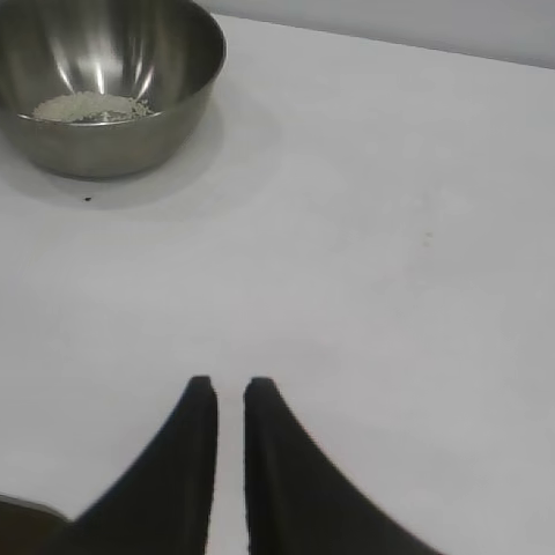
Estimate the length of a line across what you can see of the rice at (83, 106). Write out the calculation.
Physical size ≈ 9.9 cm
Edge pixels: (36, 108), (147, 105)
Size in pixels = sqrt((147 - 36)^2 + (108 - 105)^2) = 111 px
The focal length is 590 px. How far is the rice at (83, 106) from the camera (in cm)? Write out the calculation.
Distance from the camera = focal length * physical size / size in pixels = 590 * 9.9 / 111 = 52.6 cm
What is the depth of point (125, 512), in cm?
7.4
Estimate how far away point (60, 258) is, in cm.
43.2
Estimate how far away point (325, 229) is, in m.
0.467
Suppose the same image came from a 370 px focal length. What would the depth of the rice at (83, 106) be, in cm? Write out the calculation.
Distance from the camera = focal length * physical size / size in pixels = 370 * 9.9 / 111 = 33.0 cm
